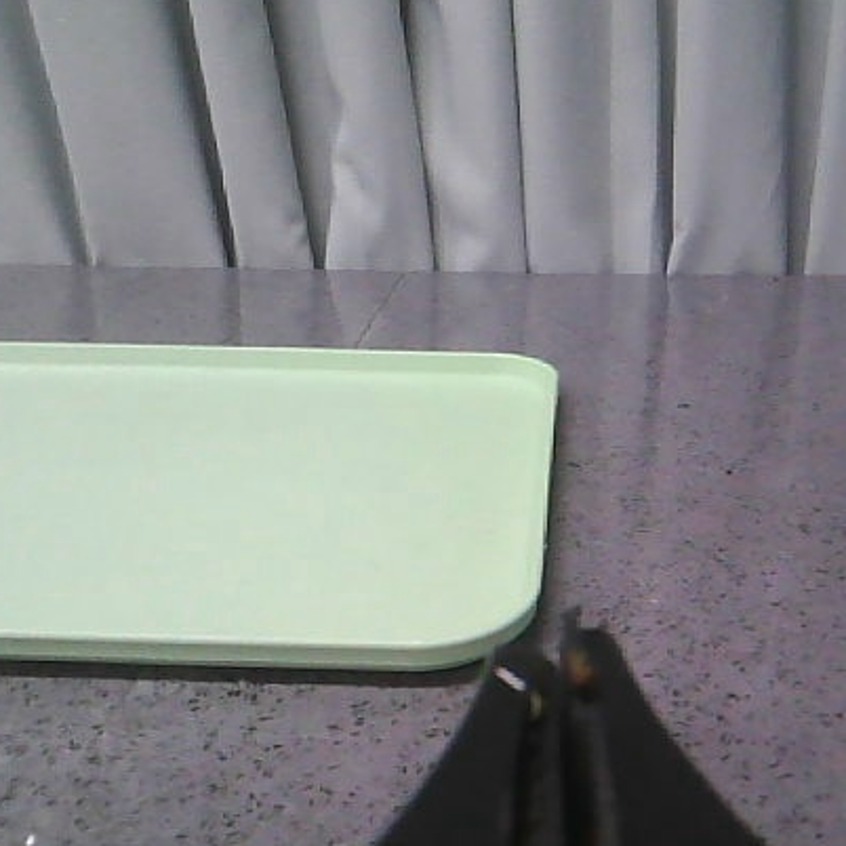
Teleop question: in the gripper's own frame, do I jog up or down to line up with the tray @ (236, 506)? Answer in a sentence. Move down.
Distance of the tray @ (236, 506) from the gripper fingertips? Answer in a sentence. I'd put it at 29.4 cm.
